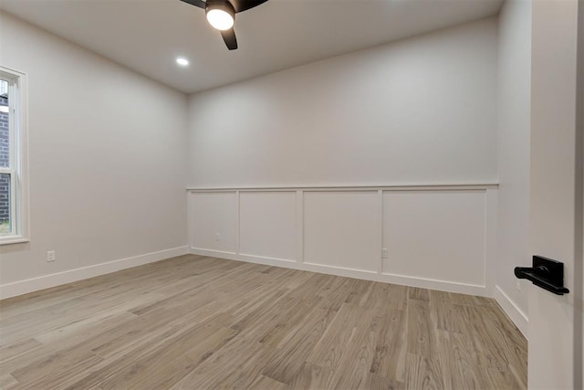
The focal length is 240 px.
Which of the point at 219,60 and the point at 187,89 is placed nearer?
the point at 219,60

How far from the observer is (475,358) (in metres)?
1.48

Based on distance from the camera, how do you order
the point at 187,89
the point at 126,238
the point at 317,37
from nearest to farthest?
the point at 317,37, the point at 126,238, the point at 187,89

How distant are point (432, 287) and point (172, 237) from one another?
3.80m

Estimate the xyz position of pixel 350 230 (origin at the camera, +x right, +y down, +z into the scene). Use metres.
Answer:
(0.73, 0.44, 2.99)

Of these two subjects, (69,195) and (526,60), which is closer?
(526,60)

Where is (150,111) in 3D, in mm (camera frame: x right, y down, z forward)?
(-2174, -1272, 3686)

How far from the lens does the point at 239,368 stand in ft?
4.61

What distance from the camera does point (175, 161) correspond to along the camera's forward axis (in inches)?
161

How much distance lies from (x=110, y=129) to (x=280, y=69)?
2445 millimetres

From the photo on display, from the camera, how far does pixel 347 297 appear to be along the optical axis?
2387mm

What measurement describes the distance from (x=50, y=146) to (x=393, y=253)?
404 centimetres

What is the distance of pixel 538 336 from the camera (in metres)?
0.59

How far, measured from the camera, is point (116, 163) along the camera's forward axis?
3.28m

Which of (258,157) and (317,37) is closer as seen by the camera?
(317,37)

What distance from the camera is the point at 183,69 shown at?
343 cm

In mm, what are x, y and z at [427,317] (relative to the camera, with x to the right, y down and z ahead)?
(1112, 1004, 1975)

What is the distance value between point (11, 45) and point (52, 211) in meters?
1.70

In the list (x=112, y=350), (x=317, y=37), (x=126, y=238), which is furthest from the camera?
(x=126, y=238)

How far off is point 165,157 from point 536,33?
4.27 m

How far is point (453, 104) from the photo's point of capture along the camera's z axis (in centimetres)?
253

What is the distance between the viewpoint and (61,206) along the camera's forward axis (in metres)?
2.76

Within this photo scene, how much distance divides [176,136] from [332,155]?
8.91 ft
